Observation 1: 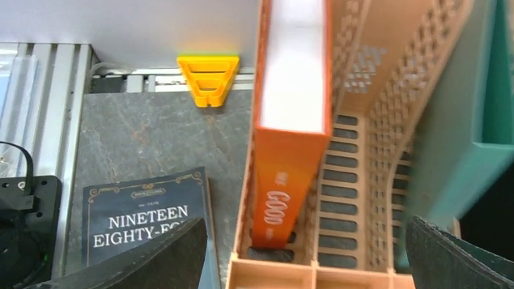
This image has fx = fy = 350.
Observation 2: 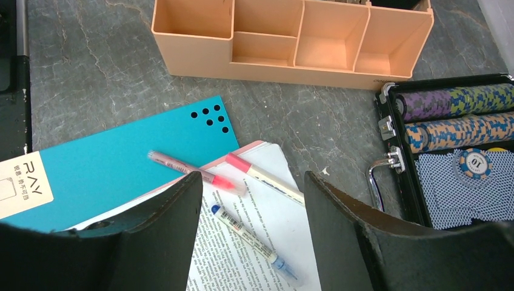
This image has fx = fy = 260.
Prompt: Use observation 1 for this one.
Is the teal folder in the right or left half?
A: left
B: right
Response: B

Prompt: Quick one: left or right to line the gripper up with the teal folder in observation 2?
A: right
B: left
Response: B

